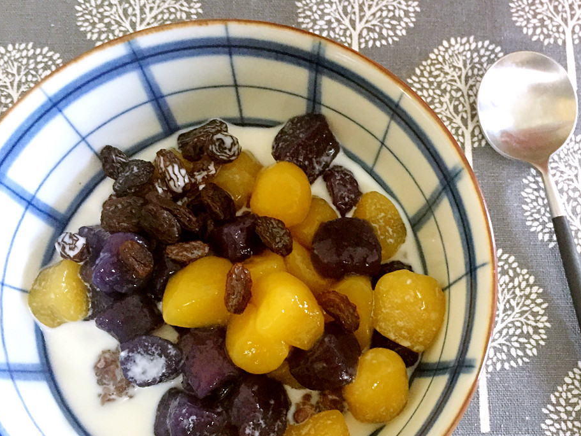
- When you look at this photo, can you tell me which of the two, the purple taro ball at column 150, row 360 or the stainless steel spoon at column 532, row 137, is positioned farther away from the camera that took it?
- The stainless steel spoon.
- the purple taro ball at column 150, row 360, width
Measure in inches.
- 0.7 in.
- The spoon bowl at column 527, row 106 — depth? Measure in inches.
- 10.7 in.
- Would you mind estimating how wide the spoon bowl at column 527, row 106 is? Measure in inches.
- 1.7 in.
